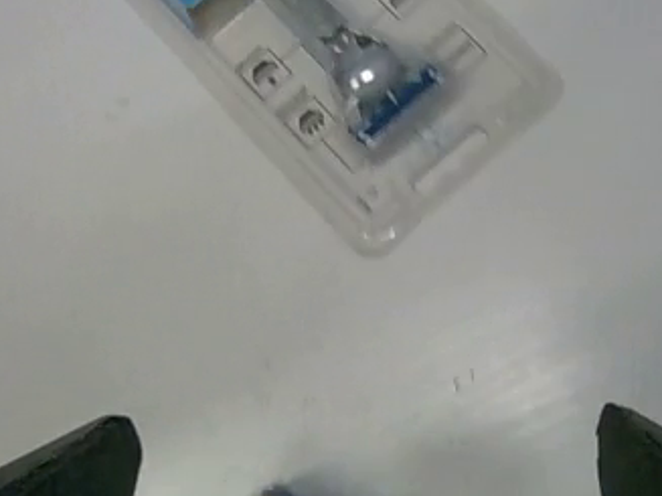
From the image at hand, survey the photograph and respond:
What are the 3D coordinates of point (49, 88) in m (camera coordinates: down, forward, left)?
(-0.065, 0.348, 0.116)

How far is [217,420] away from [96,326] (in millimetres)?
62

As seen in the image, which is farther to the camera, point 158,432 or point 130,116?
point 130,116

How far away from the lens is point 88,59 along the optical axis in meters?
0.349

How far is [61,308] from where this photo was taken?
323 millimetres

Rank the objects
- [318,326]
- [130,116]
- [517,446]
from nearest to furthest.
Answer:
1. [517,446]
2. [318,326]
3. [130,116]

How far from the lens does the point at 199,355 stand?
310mm

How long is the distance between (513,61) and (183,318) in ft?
0.540

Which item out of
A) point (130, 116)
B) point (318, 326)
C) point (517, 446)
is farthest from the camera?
point (130, 116)

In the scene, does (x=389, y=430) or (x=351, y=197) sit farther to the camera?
(x=351, y=197)

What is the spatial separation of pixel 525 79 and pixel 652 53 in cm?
5.1

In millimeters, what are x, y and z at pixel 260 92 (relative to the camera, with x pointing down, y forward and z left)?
(-62, 334, 28)

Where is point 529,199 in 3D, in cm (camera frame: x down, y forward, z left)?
(-1.8, 30.5, -7.6)

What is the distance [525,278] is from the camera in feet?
0.978

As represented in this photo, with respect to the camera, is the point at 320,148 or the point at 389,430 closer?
the point at 389,430

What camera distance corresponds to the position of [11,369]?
32.0 cm

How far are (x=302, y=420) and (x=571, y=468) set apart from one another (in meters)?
0.101

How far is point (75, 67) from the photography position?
349mm

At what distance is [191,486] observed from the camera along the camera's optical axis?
298 millimetres

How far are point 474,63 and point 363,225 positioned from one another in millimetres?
79

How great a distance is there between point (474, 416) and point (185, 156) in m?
0.154

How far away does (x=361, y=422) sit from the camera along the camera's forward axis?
29.4cm

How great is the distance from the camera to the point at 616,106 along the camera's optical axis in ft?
1.016
